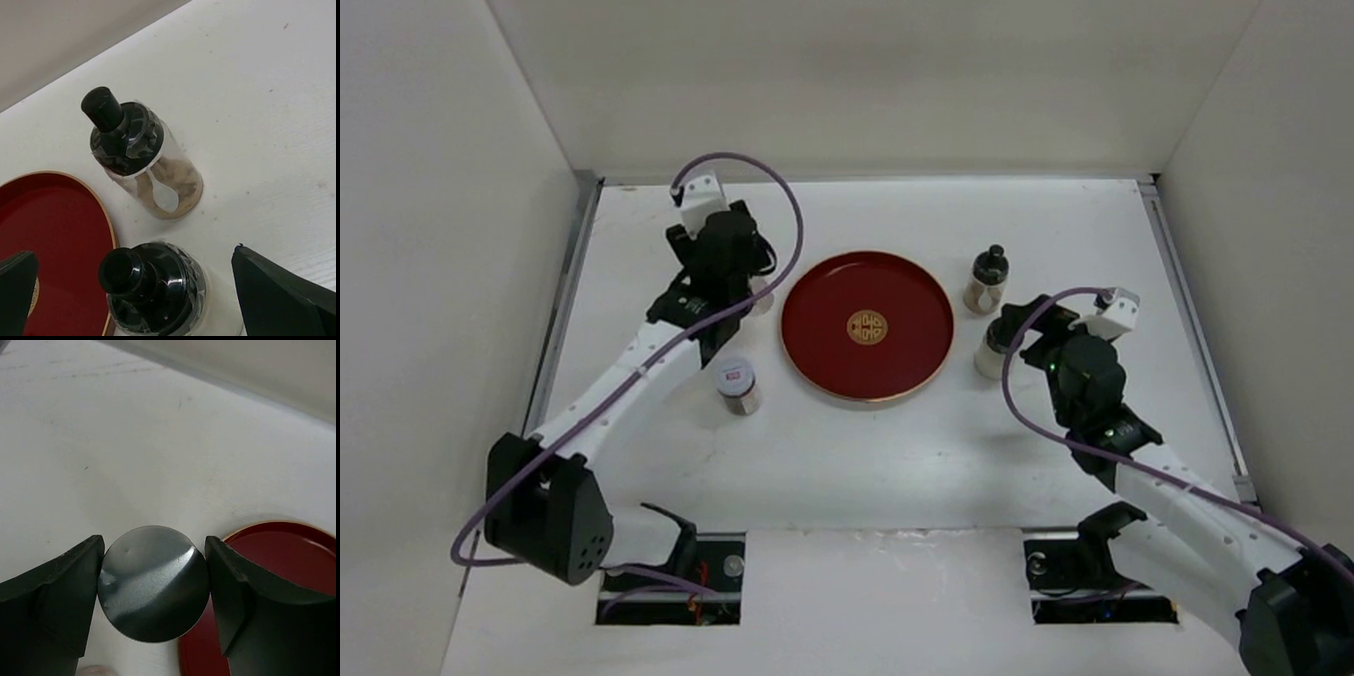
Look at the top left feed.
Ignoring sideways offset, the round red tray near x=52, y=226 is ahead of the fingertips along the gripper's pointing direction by 6.8in.
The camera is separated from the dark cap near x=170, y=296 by 7.5in.
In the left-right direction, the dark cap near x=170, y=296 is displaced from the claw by 0.7in right.
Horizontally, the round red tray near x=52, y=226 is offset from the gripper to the left.
